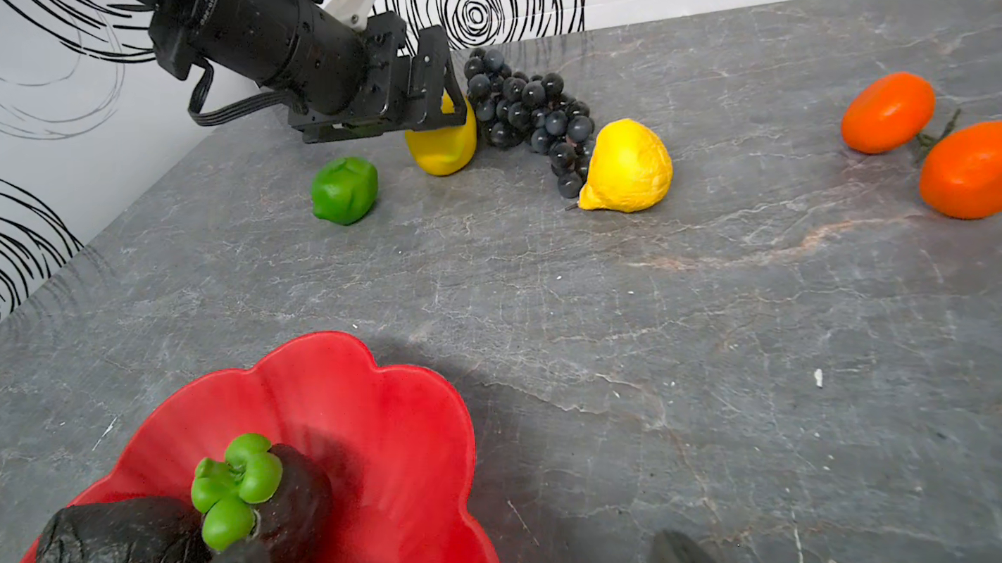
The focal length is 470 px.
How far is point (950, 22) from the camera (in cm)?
34.4
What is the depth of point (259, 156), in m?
0.61
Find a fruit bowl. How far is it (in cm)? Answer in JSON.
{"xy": [381, 424], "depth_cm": 25.2}
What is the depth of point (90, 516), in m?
0.23
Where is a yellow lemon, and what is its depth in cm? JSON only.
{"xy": [629, 162], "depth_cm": 29.4}
